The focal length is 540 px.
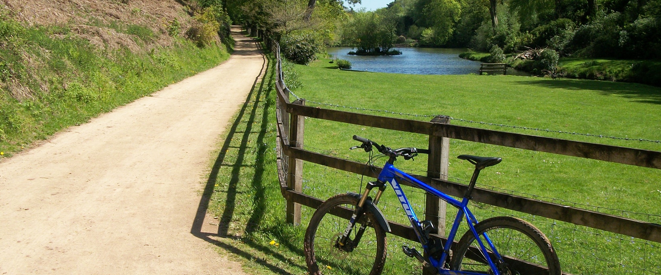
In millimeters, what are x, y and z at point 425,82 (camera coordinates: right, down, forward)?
(5614, -3254, 31858)

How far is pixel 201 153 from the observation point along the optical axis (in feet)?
32.6

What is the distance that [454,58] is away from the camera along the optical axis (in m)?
73.7

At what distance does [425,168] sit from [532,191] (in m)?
2.36

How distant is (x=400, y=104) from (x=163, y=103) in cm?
942

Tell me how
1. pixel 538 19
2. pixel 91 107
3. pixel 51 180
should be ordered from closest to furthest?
pixel 51 180
pixel 91 107
pixel 538 19

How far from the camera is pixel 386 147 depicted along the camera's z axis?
4326 mm

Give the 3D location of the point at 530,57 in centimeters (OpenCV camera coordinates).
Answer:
(1928, -774, 5243)

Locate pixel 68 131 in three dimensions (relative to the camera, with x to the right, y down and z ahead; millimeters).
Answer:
(-5535, -136, 11254)

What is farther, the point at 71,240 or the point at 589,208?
the point at 589,208

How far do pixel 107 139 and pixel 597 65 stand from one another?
36.8m

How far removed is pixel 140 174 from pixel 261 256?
12.4 feet

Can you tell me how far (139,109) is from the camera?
14.5 m

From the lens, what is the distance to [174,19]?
31.3 metres

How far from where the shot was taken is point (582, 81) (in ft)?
109

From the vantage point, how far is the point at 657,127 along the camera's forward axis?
1683 cm

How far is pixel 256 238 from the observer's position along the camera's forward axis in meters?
5.75

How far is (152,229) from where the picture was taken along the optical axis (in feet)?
19.4

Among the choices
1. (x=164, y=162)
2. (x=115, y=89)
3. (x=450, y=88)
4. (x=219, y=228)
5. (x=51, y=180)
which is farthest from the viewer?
(x=450, y=88)

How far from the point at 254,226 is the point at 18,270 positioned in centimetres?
238

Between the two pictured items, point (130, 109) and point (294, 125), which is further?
point (130, 109)

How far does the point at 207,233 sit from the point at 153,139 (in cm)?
553

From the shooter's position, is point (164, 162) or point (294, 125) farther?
point (164, 162)
